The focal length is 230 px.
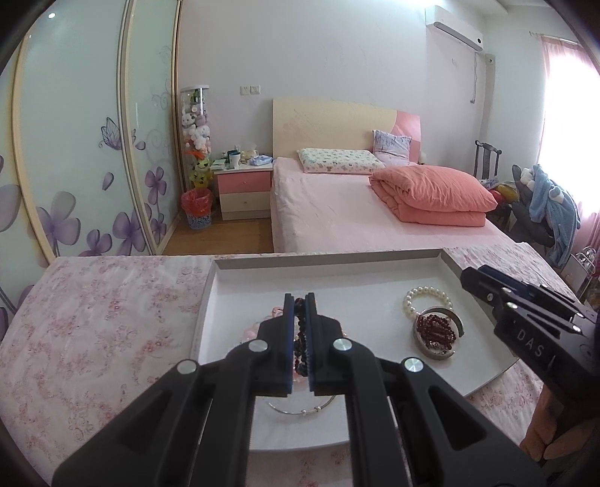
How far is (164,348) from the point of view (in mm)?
188

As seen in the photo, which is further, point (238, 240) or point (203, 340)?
point (238, 240)

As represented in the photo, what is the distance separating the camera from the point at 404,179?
1.066 meters

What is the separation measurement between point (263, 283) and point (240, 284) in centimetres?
2.7

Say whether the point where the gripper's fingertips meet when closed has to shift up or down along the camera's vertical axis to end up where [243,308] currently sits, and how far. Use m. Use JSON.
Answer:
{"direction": "down", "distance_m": 0.036}

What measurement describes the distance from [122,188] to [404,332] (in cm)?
143.7

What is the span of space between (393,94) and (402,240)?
171.7 centimetres

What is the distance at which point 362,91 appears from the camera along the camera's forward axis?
1.734 meters

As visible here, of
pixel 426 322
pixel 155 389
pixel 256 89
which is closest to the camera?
pixel 155 389

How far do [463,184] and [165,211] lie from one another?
2.066 m

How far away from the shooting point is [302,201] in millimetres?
1221

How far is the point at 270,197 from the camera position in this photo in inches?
69.72

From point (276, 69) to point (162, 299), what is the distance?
80.39 inches

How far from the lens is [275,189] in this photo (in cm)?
150.5

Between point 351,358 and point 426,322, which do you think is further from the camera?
point 426,322

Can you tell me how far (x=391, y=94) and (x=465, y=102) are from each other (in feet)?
3.643

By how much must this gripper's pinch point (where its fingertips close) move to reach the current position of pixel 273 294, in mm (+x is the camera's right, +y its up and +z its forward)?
(-29, -23, 132)

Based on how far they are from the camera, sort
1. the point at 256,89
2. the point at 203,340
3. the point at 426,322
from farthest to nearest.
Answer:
the point at 256,89 > the point at 426,322 > the point at 203,340

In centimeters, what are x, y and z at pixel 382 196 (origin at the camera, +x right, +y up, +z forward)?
(49.8, 28.6, 130.2)

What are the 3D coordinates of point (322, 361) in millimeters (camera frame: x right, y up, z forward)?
(8, -40, 71)

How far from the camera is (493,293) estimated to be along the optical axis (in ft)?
0.364

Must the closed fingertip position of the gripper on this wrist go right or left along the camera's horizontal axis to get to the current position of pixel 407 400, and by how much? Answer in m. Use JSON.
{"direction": "right", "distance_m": 0.032}

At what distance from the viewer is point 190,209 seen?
1.666 metres

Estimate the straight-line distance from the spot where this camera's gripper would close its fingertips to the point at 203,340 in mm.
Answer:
116

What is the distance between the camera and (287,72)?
1.576 meters

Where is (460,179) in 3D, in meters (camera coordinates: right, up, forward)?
(0.923, 0.372, 1.044)

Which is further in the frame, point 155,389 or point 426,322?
point 426,322
